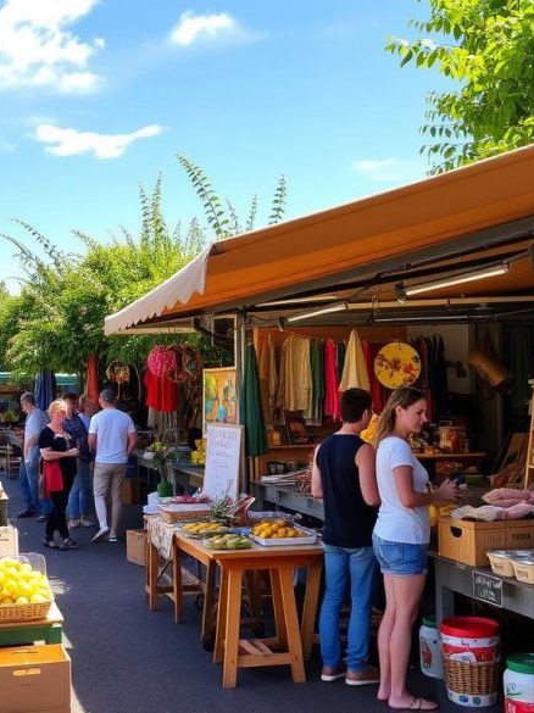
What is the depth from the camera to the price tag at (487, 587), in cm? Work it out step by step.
Edges: (471, 572), (501, 607)
Real span across the view ≈ 23.5 cm
Apparent span = √((501 - 471)² + (607 - 572)²) = 46 px
Focal length ≈ 950 px
Depth = focal length × real span / apparent span = 950 × 23.5 / 46 = 485.3 cm
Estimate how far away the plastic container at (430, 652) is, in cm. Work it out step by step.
Edges: (427, 617), (432, 679)
Real span across the view ≈ 36.5 cm
Apparent span = √((432 - 427)² + (679 - 617)²) = 62 px
Depth = focal length × real span / apparent span = 950 × 36.5 / 62 = 559.3 cm
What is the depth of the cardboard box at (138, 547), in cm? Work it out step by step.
Edges: (137, 529), (136, 565)
Real span across the view ≈ 36.8 cm
Apparent span = √((137 - 136)² + (565 - 529)²) = 36 px
Depth = focal length × real span / apparent span = 950 × 36.8 / 36 = 971.1 cm
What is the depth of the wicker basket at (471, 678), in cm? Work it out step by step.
Edges: (443, 673), (499, 675)
Real span across the view ≈ 30.0 cm
Apparent span = √((499 - 443)² + (675 - 673)²) = 56 px
Depth = focal length × real span / apparent span = 950 × 30.0 / 56 = 508.9 cm
